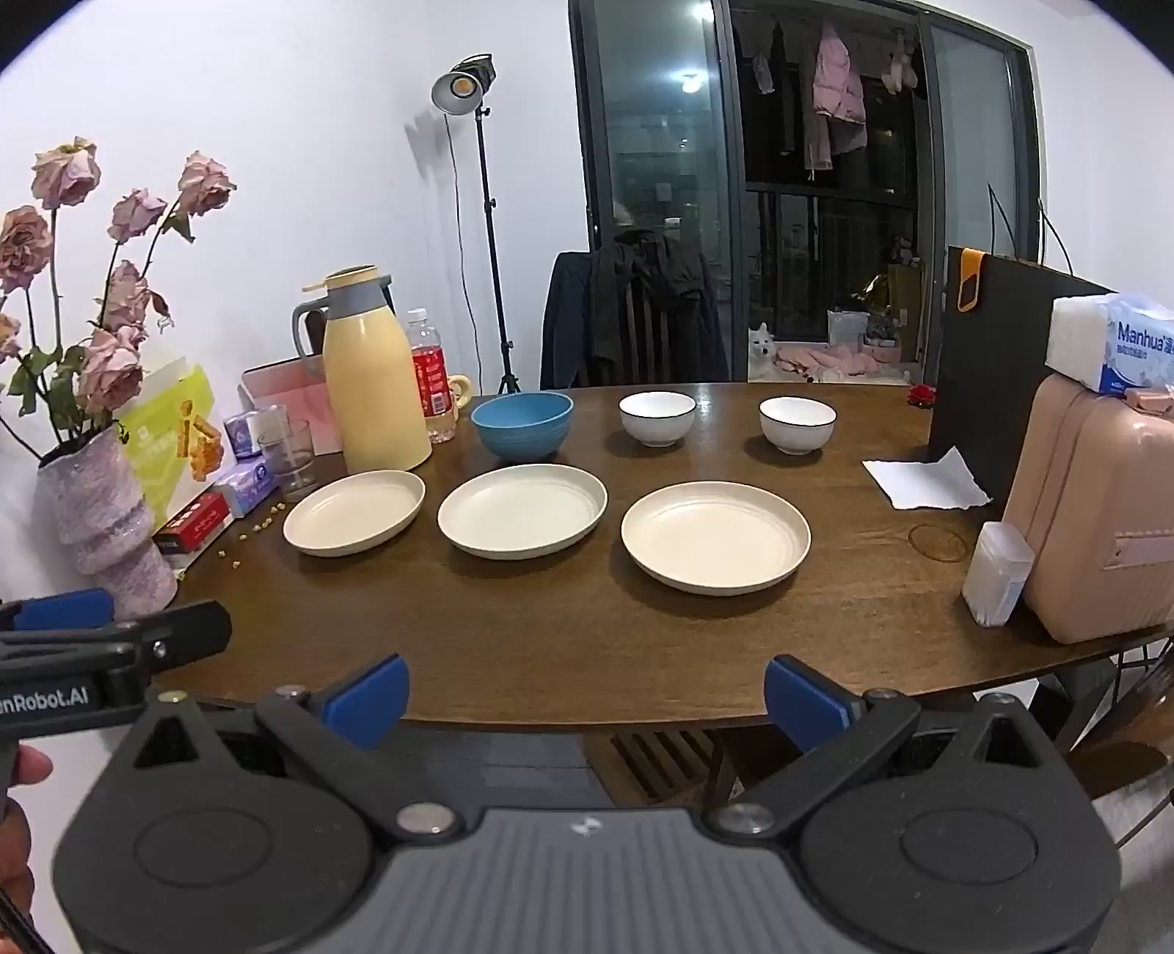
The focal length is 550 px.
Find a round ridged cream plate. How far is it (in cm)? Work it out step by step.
Location: (715, 538)
Endpoints: (622, 538), (810, 538)
Size in pixels = 810 − 622 = 188 px
Physical size ≈ 20.0 cm
Distance from the camera = focal length × physical size ÷ size in pixels = 550 × 20.0 ÷ 188 = 58.5 cm
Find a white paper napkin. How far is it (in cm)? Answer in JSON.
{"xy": [943, 485], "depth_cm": 64.8}
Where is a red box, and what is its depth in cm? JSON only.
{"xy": [202, 518], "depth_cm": 63.2}
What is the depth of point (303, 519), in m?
0.672
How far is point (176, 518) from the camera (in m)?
0.629
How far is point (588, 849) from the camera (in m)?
0.051
